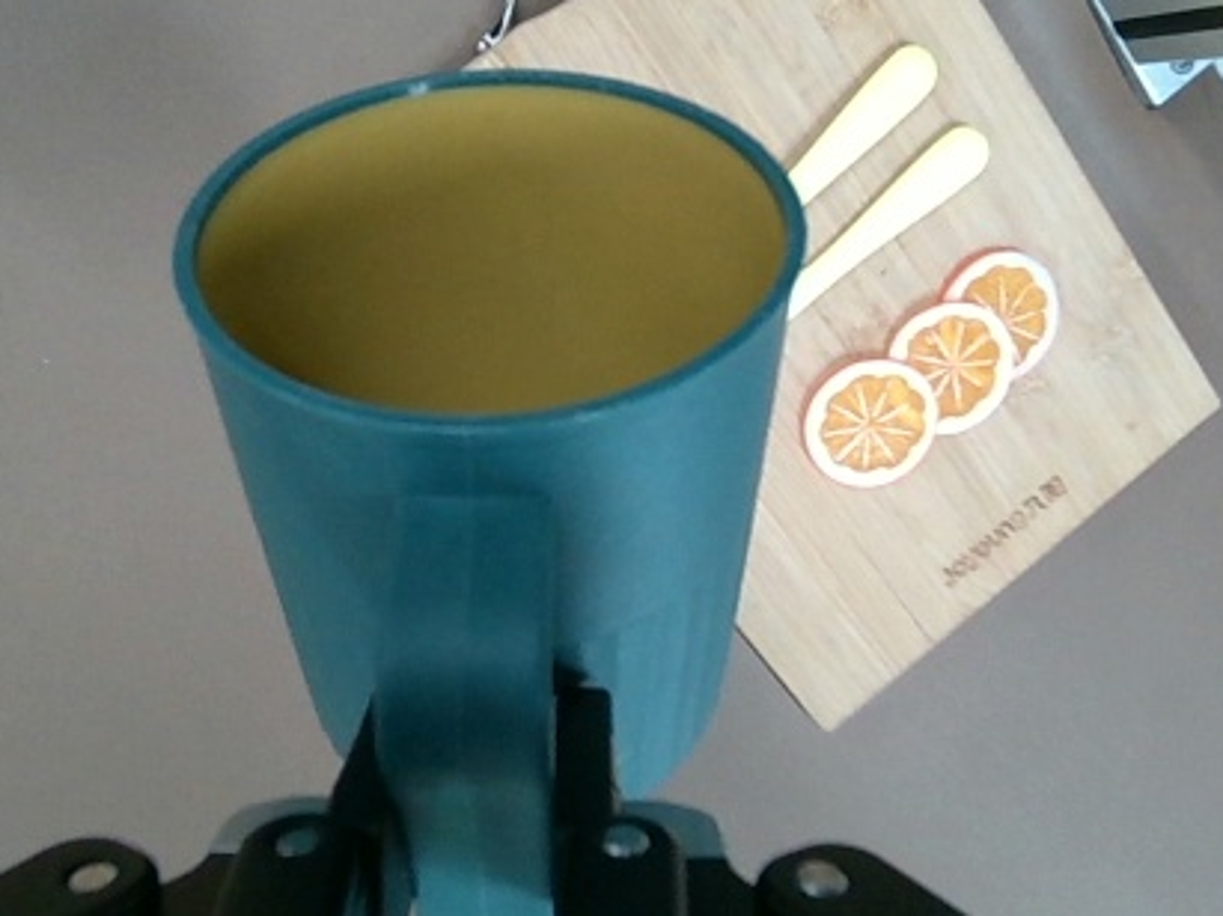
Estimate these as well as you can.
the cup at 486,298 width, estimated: 6.6 centimetres
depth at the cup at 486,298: 17.8 centimetres
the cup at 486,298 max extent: 10.8 centimetres
